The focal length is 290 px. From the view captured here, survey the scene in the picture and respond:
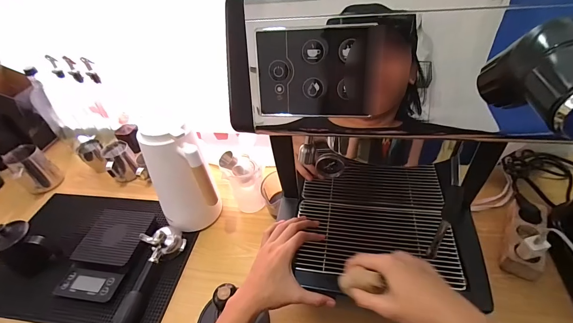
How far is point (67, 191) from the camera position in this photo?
816 millimetres

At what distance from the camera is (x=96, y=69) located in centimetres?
76.5

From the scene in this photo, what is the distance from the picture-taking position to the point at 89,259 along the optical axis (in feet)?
1.95

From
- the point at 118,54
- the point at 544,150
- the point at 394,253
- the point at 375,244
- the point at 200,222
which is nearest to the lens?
the point at 394,253

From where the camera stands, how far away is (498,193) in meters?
0.65

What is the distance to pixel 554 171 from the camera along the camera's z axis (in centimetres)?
67.0

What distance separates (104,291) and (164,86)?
606 mm

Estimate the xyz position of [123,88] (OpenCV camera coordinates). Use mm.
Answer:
(-470, -211, 844)

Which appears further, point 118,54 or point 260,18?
point 118,54

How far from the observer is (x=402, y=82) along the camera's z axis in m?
0.42

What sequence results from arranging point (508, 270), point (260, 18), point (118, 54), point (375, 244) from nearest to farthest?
point (260, 18) < point (375, 244) < point (508, 270) < point (118, 54)

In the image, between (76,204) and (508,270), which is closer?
(508,270)

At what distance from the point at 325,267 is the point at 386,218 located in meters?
0.14

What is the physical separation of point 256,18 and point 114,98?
2.513 ft

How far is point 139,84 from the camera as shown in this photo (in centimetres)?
87.2

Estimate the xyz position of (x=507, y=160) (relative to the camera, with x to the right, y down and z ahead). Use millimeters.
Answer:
(478, -3, 634)

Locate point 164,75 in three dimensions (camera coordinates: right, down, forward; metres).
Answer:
(-0.380, -0.266, 0.909)

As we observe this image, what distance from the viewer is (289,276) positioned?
0.41m

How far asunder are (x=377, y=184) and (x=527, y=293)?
1.043ft

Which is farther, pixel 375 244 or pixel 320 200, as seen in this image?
pixel 320 200

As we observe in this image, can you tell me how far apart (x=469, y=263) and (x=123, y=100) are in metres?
0.92

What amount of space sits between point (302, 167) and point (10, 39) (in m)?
0.83

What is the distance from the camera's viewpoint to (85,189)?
83.0 cm
